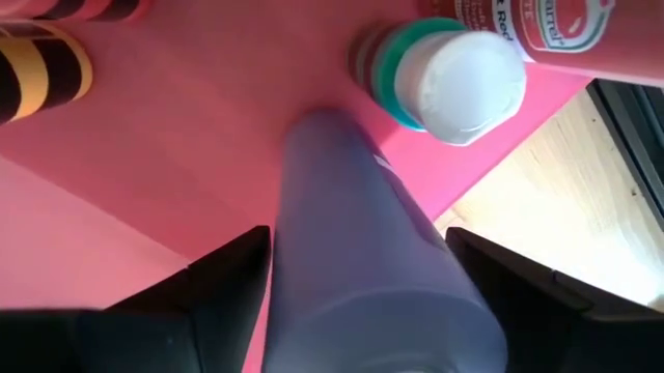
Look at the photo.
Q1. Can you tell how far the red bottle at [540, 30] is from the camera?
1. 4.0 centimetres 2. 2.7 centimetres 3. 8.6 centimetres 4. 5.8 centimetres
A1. 3. 8.6 centimetres

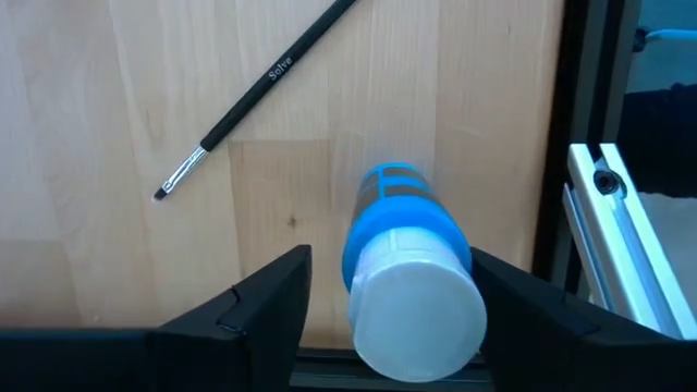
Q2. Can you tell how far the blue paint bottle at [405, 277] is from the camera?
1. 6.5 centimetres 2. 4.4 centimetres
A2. 1. 6.5 centimetres

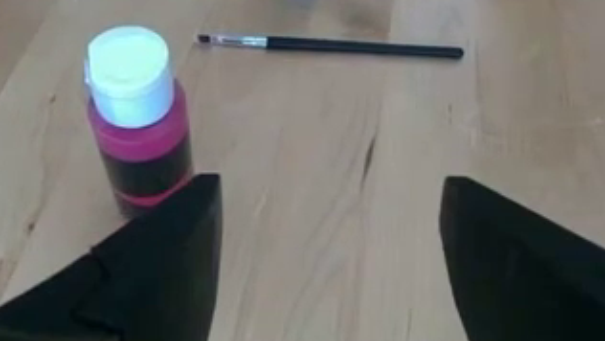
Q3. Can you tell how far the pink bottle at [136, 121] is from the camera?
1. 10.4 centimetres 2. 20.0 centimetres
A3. 2. 20.0 centimetres

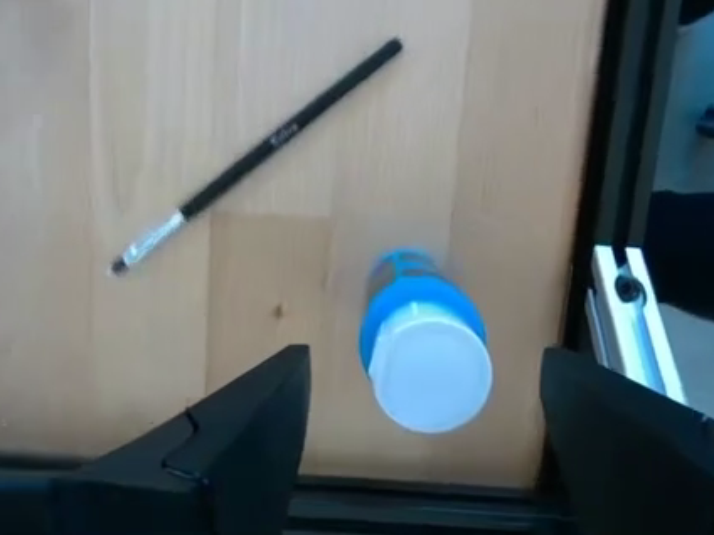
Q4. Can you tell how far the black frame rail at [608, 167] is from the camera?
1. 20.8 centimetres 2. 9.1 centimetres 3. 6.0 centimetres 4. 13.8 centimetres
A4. 1. 20.8 centimetres

